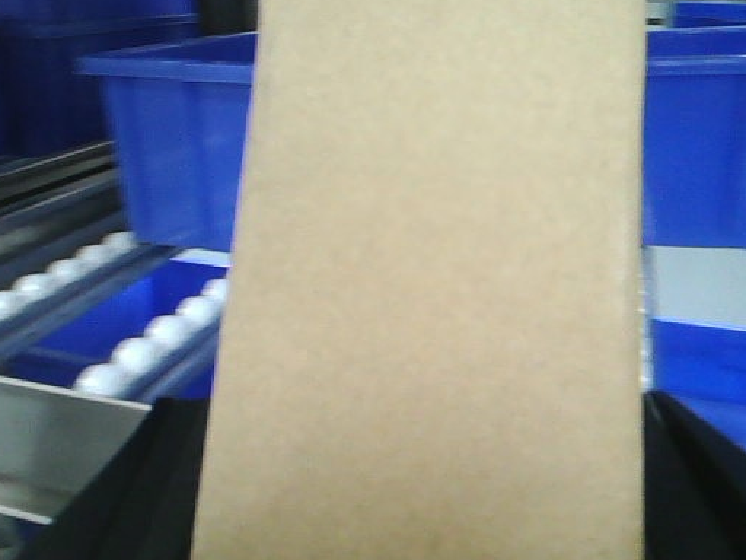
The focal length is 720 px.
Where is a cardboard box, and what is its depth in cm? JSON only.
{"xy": [430, 285], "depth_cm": 8.2}
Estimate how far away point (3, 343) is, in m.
0.53
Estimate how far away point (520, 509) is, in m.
0.08
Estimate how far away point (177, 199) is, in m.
0.65
